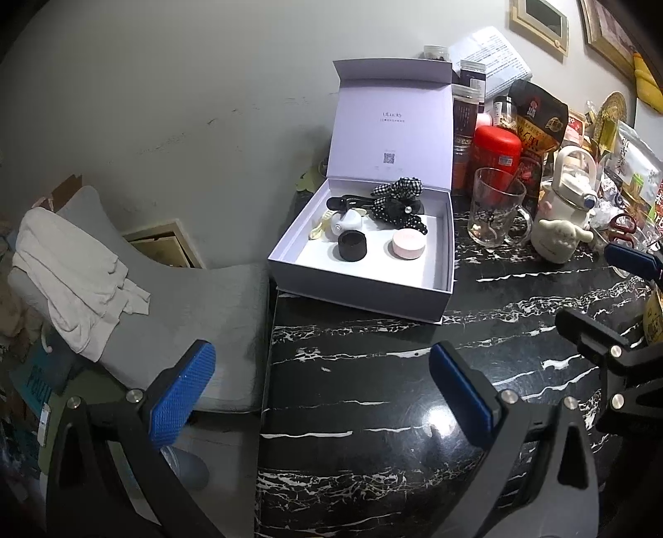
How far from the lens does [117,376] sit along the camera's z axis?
484 mm

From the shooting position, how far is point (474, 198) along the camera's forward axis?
0.335m

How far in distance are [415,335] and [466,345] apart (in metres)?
0.066

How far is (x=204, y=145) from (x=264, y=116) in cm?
19.0

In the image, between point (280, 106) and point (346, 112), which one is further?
point (280, 106)

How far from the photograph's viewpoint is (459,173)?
44.5cm

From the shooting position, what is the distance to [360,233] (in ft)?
1.231

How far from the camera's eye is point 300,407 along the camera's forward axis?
239 mm

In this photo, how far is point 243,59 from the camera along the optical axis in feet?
1.408

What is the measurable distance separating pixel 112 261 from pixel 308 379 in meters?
0.723

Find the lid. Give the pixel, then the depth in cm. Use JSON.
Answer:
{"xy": [394, 133], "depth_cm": 40.3}

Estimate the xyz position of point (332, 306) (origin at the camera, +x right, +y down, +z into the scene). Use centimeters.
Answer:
(1.1, 5.3, 32.7)

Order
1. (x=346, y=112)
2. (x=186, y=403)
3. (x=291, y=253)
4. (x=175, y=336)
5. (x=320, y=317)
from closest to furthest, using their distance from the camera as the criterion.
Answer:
(x=186, y=403) → (x=320, y=317) → (x=291, y=253) → (x=346, y=112) → (x=175, y=336)

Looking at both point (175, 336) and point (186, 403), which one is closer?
point (186, 403)

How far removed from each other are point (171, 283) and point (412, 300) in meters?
0.798

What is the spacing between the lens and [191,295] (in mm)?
755

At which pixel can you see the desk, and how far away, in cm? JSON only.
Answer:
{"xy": [373, 393], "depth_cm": 23.9}

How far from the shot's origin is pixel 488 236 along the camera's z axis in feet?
1.127

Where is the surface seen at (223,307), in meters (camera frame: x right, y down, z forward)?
(-0.297, 0.124, 0.711)
